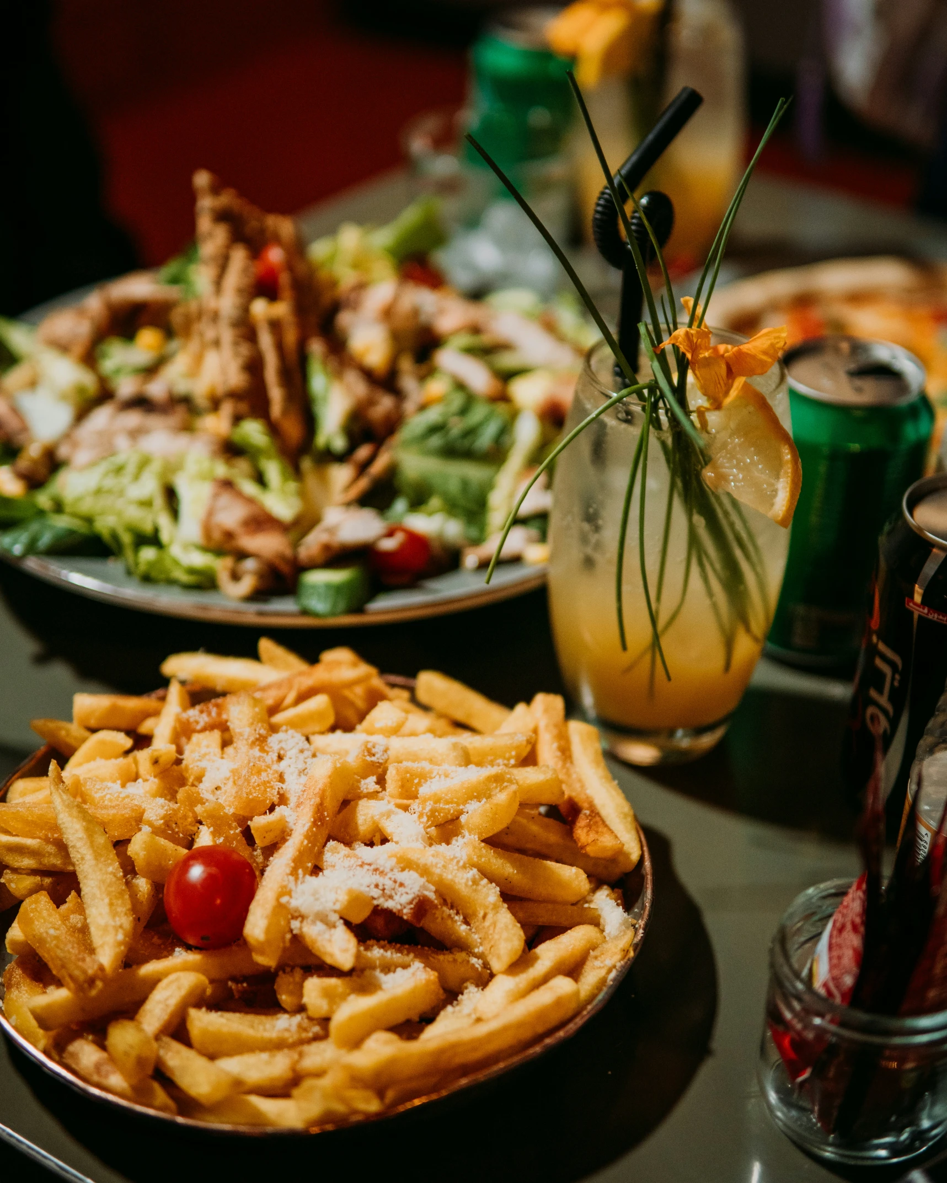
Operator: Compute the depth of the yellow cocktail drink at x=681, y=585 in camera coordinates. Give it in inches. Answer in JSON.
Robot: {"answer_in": 24.3}
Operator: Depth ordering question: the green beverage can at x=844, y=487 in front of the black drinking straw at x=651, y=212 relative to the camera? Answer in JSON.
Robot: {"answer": false}
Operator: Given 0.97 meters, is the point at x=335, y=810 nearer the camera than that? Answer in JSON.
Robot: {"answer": true}
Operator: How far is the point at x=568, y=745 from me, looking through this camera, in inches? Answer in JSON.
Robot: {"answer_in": 24.4}
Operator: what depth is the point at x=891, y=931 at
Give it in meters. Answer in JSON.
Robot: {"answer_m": 0.496}
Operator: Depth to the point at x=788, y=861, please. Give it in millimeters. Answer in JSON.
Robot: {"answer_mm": 637}
